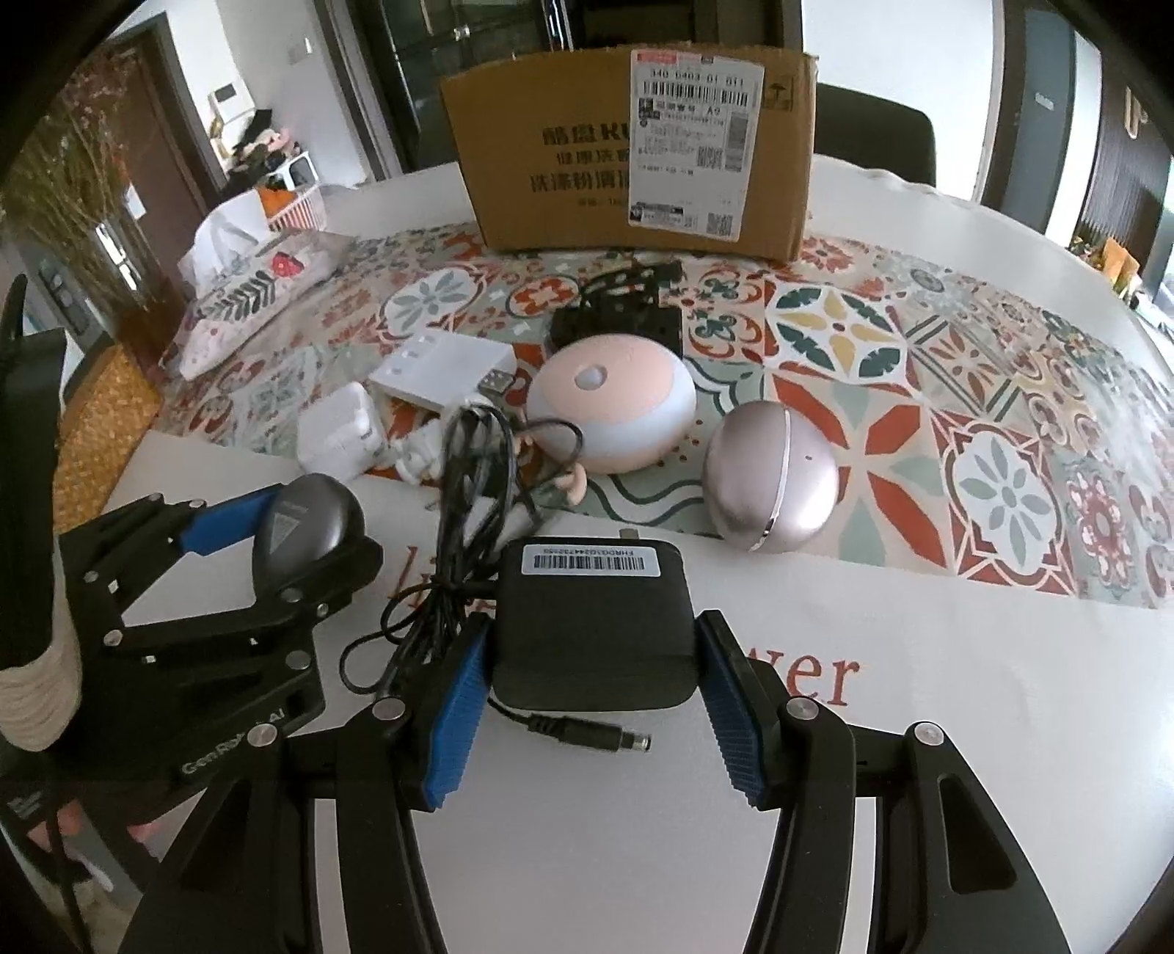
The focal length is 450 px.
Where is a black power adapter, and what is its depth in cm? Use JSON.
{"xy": [594, 624], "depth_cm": 10.6}
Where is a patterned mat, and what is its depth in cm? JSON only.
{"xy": [954, 410], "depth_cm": 18.1}
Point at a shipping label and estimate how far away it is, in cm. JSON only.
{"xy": [694, 139], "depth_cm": 19.4}
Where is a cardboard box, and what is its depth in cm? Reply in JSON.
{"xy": [557, 153], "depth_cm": 22.8}
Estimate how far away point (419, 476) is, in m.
0.192
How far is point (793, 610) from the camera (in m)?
0.148
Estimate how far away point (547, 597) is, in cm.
11.1
